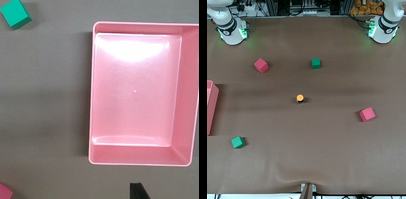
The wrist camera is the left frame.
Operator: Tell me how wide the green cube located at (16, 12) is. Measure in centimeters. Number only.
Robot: 5.3
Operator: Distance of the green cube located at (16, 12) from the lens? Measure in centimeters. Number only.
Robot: 52.6
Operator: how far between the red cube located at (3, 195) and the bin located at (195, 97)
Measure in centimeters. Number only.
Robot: 55.5
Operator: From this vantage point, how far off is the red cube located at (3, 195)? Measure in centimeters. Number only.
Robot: 63.4
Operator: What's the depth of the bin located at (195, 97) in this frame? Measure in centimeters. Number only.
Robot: 51.0
